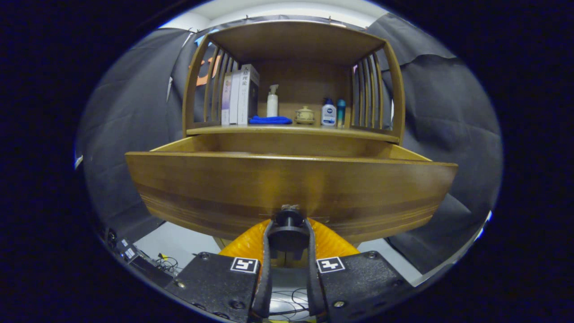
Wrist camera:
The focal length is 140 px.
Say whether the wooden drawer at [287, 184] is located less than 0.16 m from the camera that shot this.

yes

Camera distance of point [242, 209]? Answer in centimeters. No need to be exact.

Point [242, 209] sits about 14 cm away.

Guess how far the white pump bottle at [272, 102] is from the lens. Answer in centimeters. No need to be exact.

Roughly 55 cm.

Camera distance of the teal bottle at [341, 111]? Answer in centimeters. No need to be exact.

Approximately 58 cm.

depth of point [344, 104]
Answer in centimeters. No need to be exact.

Looks like 56 cm.

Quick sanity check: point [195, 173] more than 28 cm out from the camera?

no

